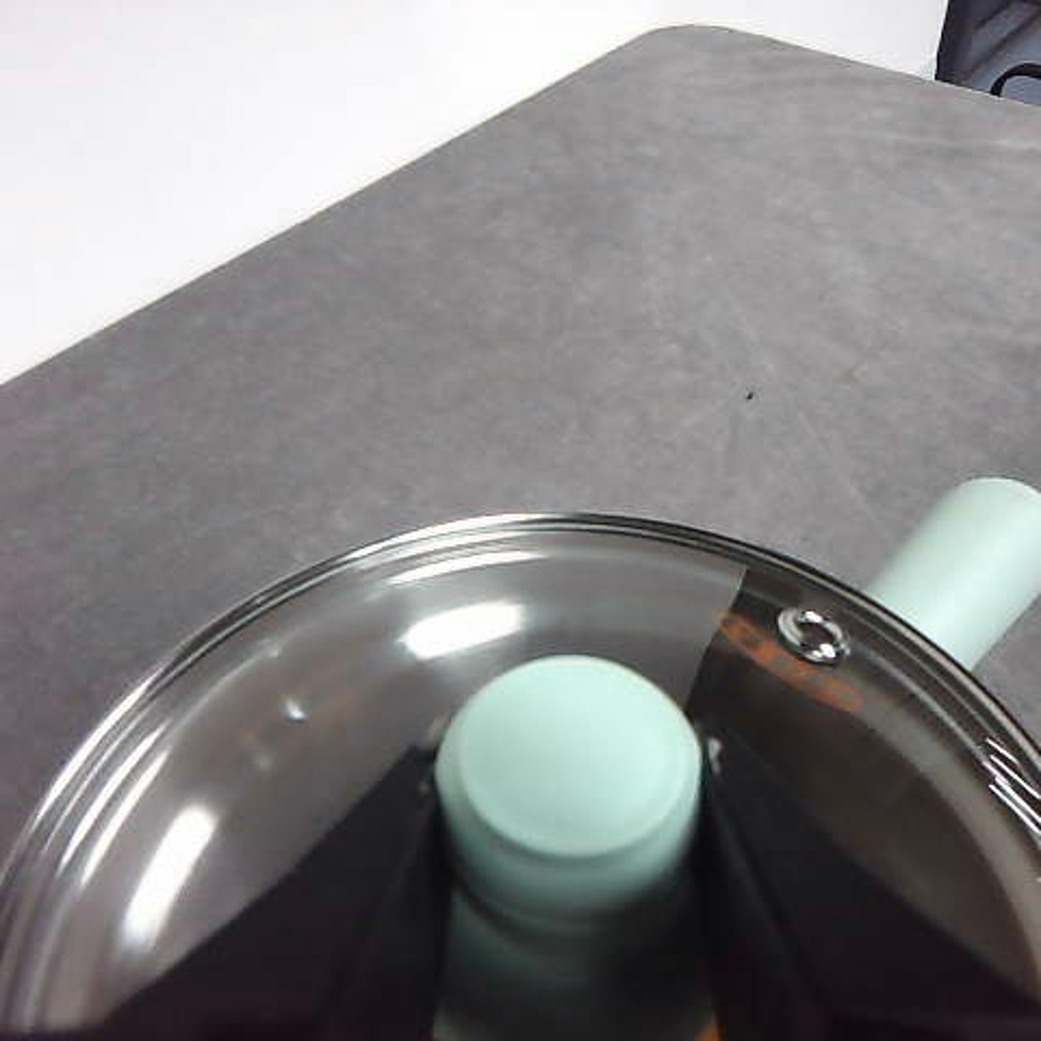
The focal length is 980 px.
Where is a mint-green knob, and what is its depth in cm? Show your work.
Position in the image: (567, 775)
Edges: (559, 927), (573, 658)
Apparent size = sqrt((573 - 559)^2 + (927 - 658)^2) = 269 px
Real size: about 3.1 cm
Distance = focal length * real size / apparent size = 980 * 3.1 / 269 = 11.3 cm
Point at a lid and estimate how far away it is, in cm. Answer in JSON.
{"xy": [254, 738], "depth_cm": 17.3}
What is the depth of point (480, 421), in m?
0.444
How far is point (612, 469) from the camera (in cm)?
42.2
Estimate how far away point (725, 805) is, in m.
0.098
